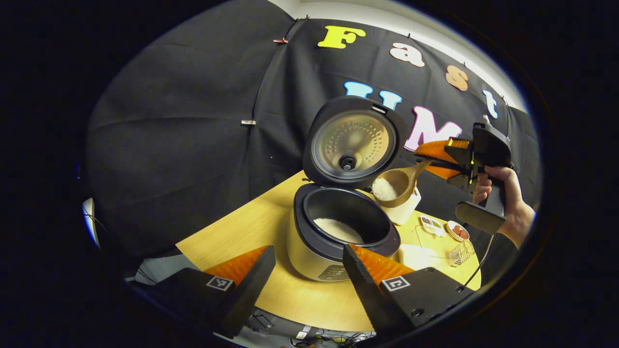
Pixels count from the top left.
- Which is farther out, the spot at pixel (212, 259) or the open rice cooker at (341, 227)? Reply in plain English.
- The open rice cooker at (341, 227).
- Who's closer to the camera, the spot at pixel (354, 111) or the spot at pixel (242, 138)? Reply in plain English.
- Closer: the spot at pixel (354, 111)
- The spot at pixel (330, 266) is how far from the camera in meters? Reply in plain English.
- It's 0.203 m away.
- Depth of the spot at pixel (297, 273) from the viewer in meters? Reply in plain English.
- I'd estimate 0.278 m.
